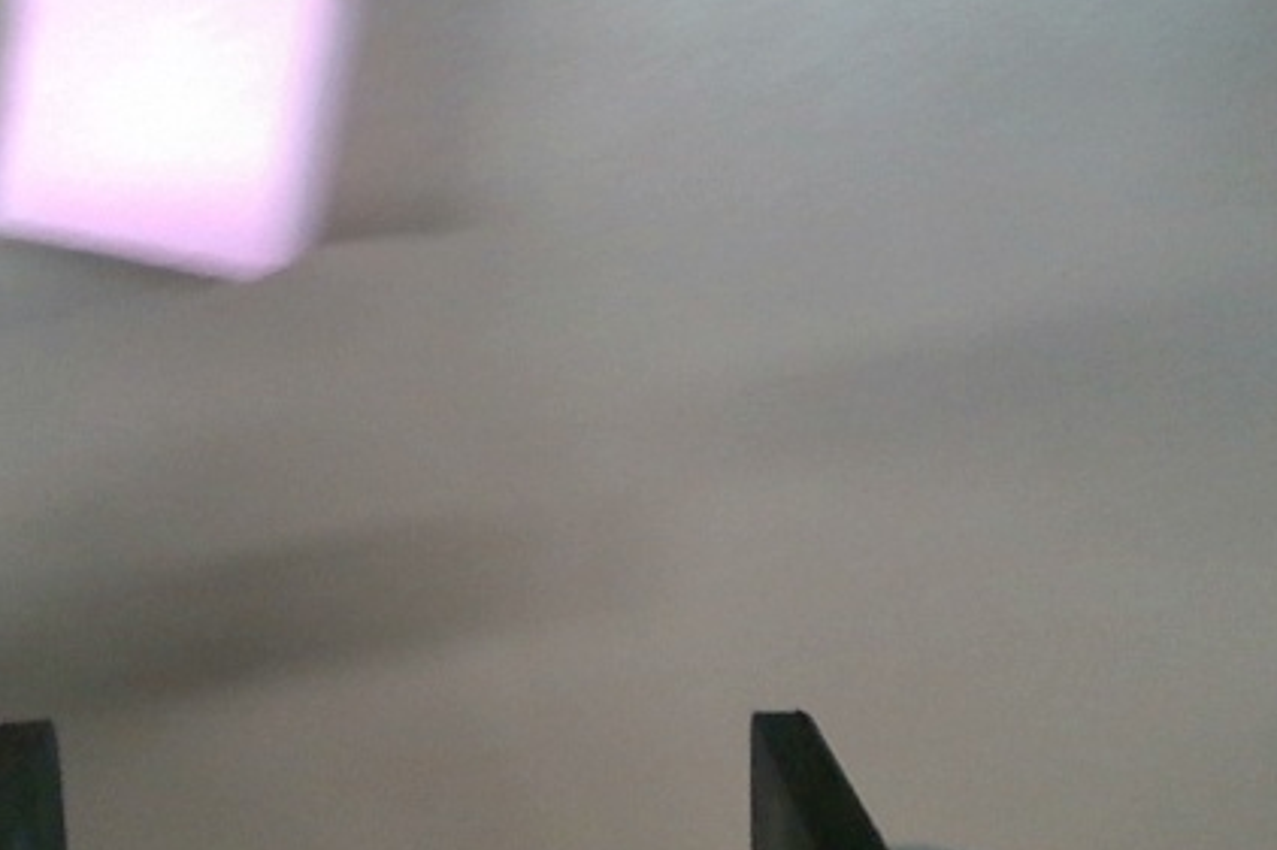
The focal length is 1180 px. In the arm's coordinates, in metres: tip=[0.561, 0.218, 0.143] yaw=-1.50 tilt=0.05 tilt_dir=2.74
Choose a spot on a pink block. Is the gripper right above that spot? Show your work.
Pink block: pixel (158, 95)
Spot straight below the gripper: (453, 443)
Error right in the picture ≈ -0.055 m
Error up in the picture ≈ 0.090 m
Picture right, in the arm's axes = (cos(yaw), sin(yaw)) = (cos(-1.50), sin(-1.50)) = (0.071, -0.997)
Picture up, in the arm's axes = (-sin(yaw), cos(yaw)) = (0.997, 0.071)
Move = error right × picture right + error up × picture up = -0.055 × (0.071, -0.997) + 0.090 × (0.997, 0.071) = (0.086, 0.061) m
New position = tip + move = (0.561, 0.218) + (0.086, 0.061) = (0.647, 0.279) m
Length of the move = √(0.086² + 0.061²) = 0.105 m
Lined up (within 0.02 m)? 0.105 ≥ 0.02, so no
